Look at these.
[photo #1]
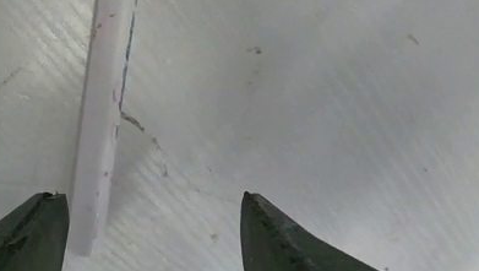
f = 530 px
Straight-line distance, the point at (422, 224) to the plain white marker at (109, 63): 6.3 in.
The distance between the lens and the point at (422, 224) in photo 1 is 10.0 in.
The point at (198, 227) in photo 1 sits 8.0 in from the camera.
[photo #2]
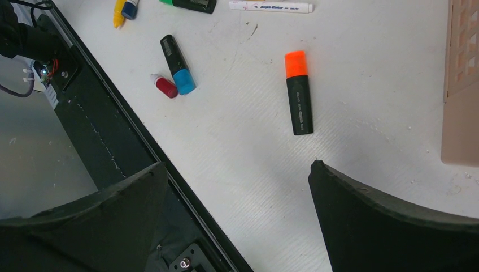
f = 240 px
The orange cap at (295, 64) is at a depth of 12.0 in.
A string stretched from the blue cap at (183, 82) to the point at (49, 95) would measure 14.5 in.
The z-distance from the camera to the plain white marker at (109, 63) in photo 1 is 7.0 in.
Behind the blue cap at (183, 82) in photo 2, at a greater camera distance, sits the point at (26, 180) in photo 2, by 6.8 in.
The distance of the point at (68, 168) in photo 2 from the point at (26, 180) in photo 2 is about 5.9 in.
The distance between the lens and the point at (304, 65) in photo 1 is 8.4 in.
